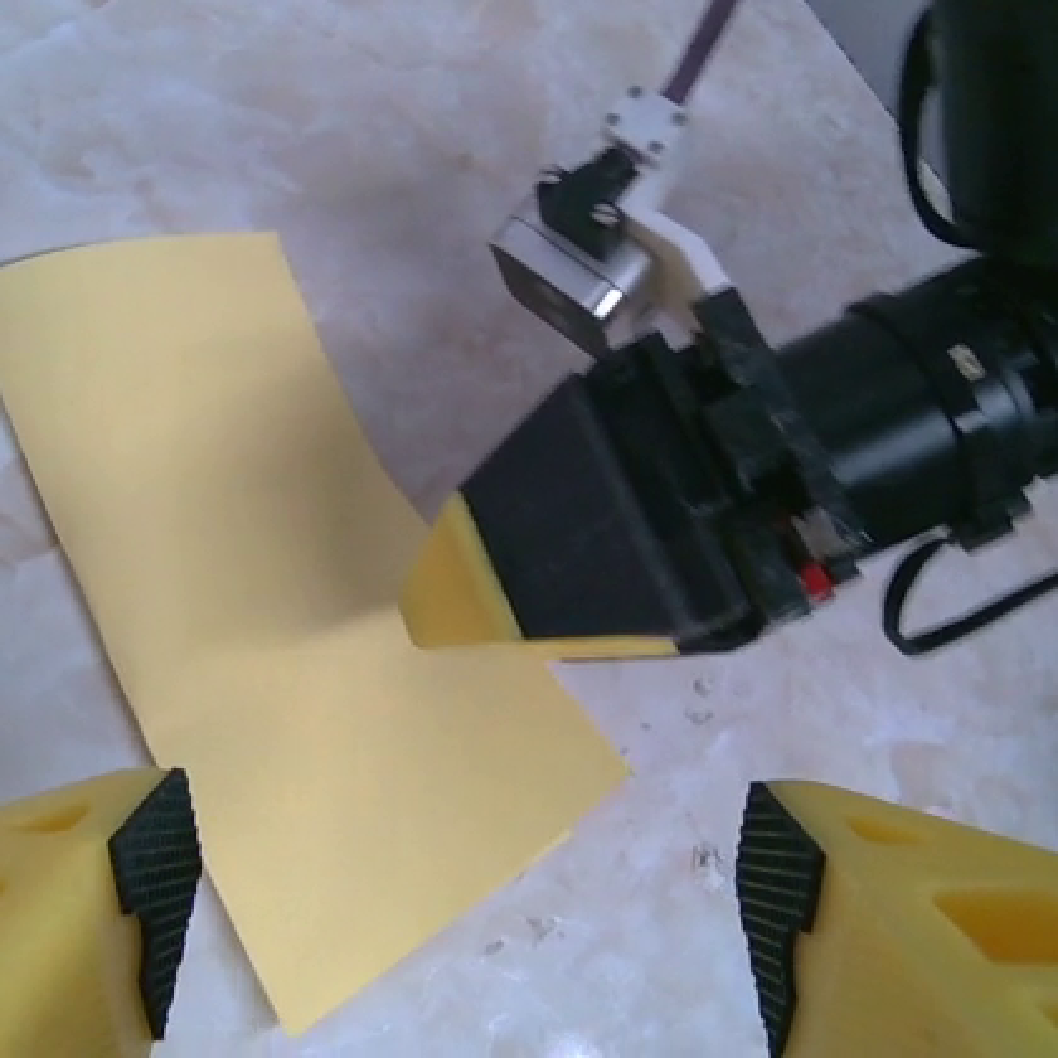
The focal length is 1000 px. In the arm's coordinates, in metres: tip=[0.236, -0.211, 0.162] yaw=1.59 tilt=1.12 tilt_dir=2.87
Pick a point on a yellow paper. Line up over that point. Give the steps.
Yellow paper: pixel (381, 779)
Where the gripper would land: (95, 976)
Offset right in the image ~ 0.062 m
Offset up in the image ~ 0.049 m
Image right, in the arm's axes = (cos(yaw), sin(yaw)) = (cos(1.59), sin(1.59)) = (-0.019, 1.000)
Image up, in the arm's axes = (-sin(yaw), cos(yaw)) = (-1.000, -0.019)
Move = offset right * image right + offset up * image up = 0.062 * (-0.019, 1.000) + 0.049 * (-1.000, -0.019) = (-0.050, 0.061) m
Target = tip + move = (0.236, -0.211) + (-0.050, 0.061) = (0.186, -0.150) m
Length of the move = sqrt((-0.050)**2 + 0.061**2) = 0.079 m
Already lined up (within 0.02 m)? 0.079 >= 0.02, so no
